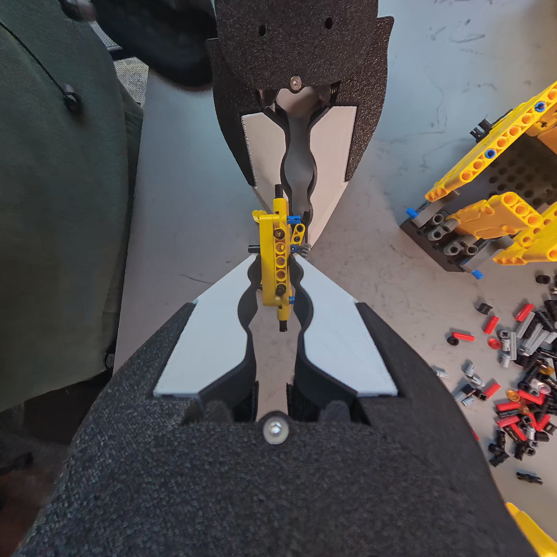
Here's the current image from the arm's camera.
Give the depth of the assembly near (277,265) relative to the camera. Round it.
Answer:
5 in
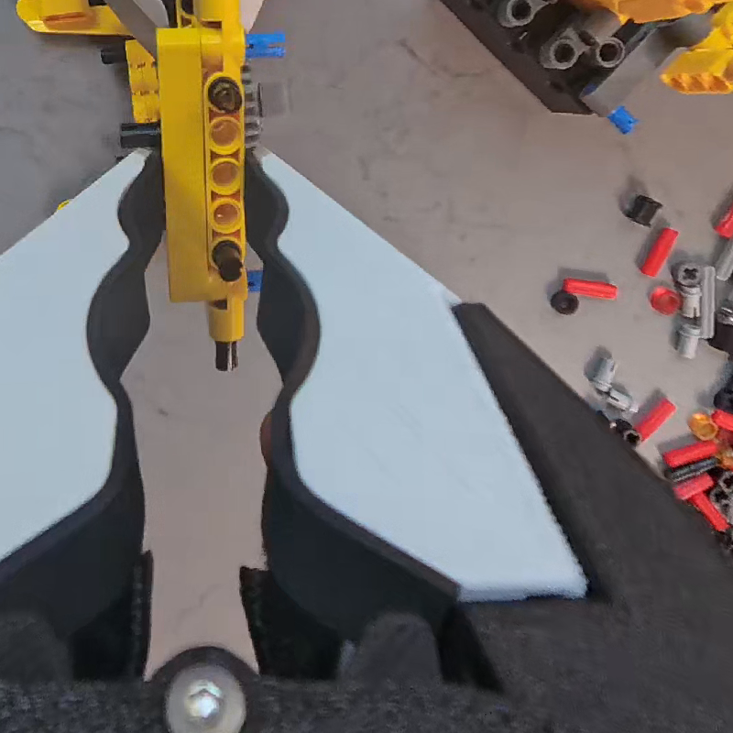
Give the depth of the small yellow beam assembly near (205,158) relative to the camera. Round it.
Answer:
5 in
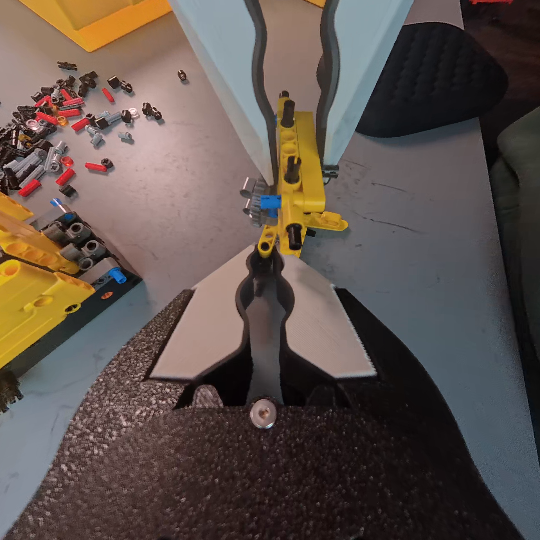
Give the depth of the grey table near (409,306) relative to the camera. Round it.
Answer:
6 in
